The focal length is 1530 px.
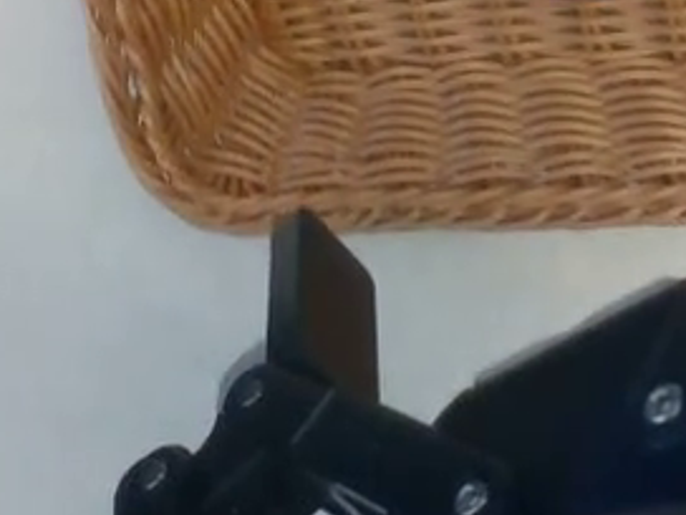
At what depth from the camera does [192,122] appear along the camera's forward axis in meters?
0.445

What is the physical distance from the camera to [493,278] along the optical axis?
50.9cm

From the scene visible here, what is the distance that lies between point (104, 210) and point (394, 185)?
0.423ft

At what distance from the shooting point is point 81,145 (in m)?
0.513

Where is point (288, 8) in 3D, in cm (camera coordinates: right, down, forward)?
(-1.6, -7.5, 46.6)

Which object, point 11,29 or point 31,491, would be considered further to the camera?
point 31,491

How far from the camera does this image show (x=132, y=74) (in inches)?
16.95

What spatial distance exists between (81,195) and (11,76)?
4.6 cm

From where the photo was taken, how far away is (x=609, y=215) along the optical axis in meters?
0.419

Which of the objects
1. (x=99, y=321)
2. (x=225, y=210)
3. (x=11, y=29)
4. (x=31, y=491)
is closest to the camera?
(x=225, y=210)

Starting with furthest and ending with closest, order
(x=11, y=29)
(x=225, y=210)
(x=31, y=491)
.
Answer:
(x=31, y=491) → (x=11, y=29) → (x=225, y=210)

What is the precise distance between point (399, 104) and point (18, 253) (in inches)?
6.26

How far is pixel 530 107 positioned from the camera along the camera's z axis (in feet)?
1.475

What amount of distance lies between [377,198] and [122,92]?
0.077 meters

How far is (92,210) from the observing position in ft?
1.722

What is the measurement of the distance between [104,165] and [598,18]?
172mm

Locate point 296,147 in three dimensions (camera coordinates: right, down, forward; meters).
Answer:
(-0.014, -0.032, 0.453)

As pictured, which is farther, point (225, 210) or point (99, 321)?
point (99, 321)

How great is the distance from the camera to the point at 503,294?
0.511m

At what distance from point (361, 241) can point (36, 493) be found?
0.180 m

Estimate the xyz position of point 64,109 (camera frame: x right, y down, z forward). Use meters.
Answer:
(-0.091, -0.048, 0.507)

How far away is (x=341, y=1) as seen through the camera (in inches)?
18.14
